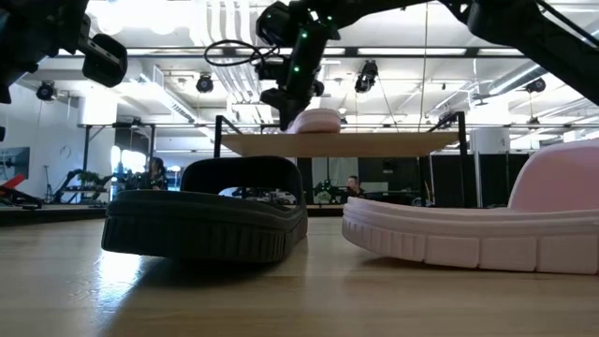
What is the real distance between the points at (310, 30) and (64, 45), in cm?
34.6
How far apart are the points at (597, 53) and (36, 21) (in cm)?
65.9
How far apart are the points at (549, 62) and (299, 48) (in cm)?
36.9
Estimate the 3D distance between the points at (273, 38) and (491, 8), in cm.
34.6
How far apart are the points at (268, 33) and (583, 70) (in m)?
0.474
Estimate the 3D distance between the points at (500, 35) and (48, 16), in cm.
57.3
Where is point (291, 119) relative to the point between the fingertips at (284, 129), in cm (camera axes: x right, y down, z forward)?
1.7, -1.6, -3.5
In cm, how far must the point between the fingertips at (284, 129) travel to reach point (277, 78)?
11.1
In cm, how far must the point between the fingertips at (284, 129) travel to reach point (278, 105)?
12.6
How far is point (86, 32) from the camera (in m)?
0.368
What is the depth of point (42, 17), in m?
0.317
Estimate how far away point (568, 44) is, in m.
0.402
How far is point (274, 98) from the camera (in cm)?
52.1
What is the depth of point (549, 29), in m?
0.411
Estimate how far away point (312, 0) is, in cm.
51.1
